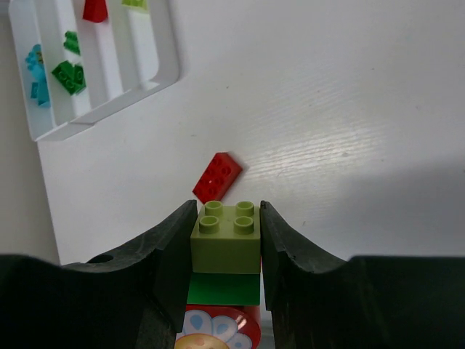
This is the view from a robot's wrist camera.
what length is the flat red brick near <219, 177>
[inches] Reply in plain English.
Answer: About 2.6 in, I think.
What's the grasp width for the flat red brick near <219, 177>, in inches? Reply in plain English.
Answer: I'd estimate 1.4 in.
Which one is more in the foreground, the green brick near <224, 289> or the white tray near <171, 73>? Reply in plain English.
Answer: I'd say the green brick.
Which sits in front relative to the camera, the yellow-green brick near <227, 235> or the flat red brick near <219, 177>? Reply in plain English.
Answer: Closer: the yellow-green brick
